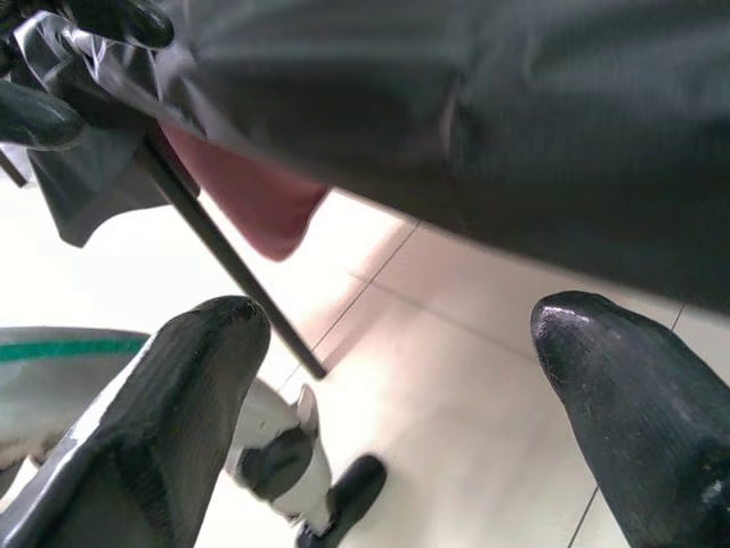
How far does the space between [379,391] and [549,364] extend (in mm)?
776

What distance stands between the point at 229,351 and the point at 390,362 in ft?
2.663

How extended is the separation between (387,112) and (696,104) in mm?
92

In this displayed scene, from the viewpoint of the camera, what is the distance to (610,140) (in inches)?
4.46

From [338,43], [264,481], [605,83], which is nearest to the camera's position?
[605,83]

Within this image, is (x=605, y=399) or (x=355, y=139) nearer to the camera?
(x=605, y=399)

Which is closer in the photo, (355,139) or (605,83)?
(605,83)

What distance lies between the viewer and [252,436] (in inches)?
16.34

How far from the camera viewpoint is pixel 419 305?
93.6 centimetres

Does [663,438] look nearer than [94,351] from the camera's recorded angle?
Yes

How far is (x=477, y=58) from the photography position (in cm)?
13.6

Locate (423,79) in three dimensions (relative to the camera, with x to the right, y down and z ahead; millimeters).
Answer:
(19, -60, 148)

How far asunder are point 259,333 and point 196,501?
3.6cm

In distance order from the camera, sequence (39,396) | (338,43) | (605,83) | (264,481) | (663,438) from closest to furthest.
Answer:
1. (663,438)
2. (605,83)
3. (338,43)
4. (39,396)
5. (264,481)

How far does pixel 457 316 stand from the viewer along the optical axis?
0.900 m

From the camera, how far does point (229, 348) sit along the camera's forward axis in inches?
3.19

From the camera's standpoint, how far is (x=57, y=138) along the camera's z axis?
0.187 m

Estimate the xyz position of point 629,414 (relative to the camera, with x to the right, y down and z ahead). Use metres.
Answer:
(0.040, 0.023, 0.069)

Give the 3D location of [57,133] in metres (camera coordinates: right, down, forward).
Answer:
(-0.124, -0.053, 0.186)

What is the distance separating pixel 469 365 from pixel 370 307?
0.773 ft

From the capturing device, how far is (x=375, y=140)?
174 mm

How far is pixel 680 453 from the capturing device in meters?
0.060

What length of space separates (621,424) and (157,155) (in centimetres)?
54.3
